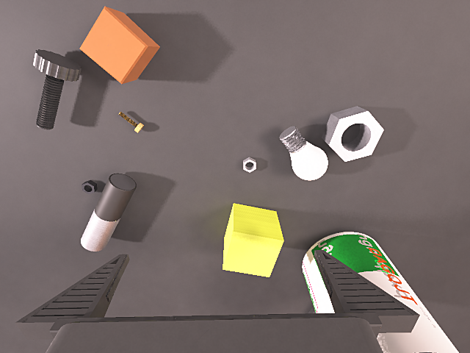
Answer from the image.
**Calculate the tool-frame translation, excluding approach, that aligns the gripper with the bolt near 132,122. Roughly is fine.**
7 centimeters to the left; 6 centimeters up

**Where's the spot at pixel 315,12 relative to the claw, left or right?**
right

**What's the distance to the bolt near 132,122 from the camera position? Roughly is fine.**
~18 centimeters

**How far is the cube near 252,240 laterally from where the fingertips are? Roughly is fine.**
2 centimeters to the right

**what depth is the battery near 108,212 at
Roughly is fine.**
~20 centimeters

